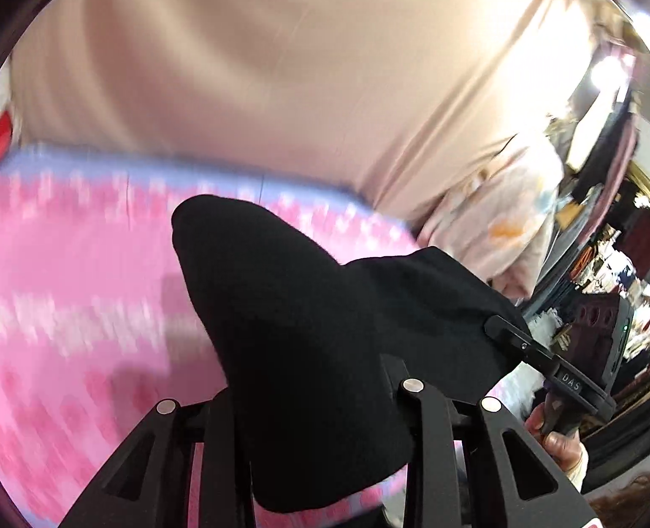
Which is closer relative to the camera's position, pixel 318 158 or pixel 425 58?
pixel 425 58

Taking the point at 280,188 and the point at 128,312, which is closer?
the point at 128,312

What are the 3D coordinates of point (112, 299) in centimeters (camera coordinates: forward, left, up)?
(26.4, 28.8, -4.5)

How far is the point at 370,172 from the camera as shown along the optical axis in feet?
2.23

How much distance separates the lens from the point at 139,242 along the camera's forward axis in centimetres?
35.3

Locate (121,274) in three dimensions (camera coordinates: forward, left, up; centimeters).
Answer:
(29.7, 29.6, -1.3)

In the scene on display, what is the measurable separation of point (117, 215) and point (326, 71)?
0.47 metres

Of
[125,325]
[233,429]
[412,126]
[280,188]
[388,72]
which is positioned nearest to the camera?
[233,429]

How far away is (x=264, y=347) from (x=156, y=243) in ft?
1.31

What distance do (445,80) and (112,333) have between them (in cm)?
74.7

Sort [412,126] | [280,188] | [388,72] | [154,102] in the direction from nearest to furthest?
[154,102] → [388,72] → [412,126] → [280,188]

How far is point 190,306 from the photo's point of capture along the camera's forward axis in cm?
32.7

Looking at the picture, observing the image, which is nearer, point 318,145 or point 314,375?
point 314,375

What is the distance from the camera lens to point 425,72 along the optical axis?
1.351 feet

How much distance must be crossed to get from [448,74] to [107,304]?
742 mm

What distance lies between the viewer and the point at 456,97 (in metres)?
0.47

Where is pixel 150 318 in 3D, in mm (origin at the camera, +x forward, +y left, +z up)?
(280, 227, -69)

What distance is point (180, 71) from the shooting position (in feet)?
1.03

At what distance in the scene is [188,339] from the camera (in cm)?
29.2

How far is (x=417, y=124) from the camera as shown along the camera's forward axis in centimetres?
54.9

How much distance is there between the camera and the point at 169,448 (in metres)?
0.05

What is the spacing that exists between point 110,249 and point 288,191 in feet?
1.59

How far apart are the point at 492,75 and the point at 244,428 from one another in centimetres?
72.4
